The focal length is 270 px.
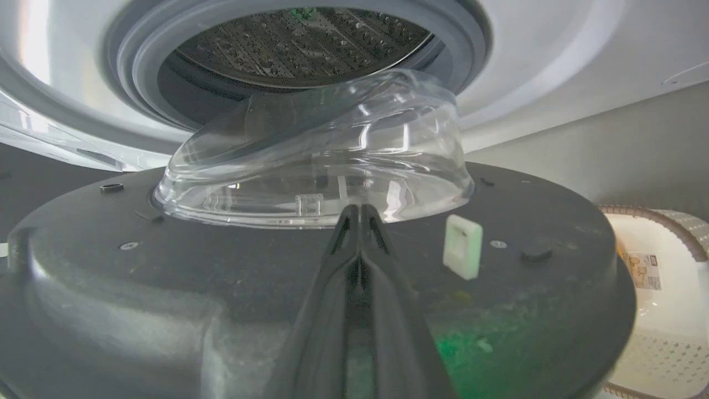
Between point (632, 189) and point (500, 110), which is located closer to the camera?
point (500, 110)

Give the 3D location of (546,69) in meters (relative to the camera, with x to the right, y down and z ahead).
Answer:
(0.179, -0.117, 0.245)

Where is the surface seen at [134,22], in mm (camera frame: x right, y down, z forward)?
(-120, -95, 143)

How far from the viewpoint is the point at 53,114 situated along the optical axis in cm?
23.6

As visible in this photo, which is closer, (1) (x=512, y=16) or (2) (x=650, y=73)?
(1) (x=512, y=16)

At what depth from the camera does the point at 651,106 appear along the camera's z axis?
14.37 inches

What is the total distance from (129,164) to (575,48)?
573 mm

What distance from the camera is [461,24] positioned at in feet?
0.612

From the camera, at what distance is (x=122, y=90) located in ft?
0.702

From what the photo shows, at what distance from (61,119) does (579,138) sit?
70.2cm

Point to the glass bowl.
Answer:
[316, 149]

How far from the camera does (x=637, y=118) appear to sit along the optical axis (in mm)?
381

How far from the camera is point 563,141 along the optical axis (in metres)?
0.485

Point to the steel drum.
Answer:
(298,44)

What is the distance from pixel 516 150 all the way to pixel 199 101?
591 millimetres

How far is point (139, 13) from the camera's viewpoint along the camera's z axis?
0.451 feet

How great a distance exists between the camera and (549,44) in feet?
0.691

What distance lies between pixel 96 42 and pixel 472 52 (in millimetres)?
265
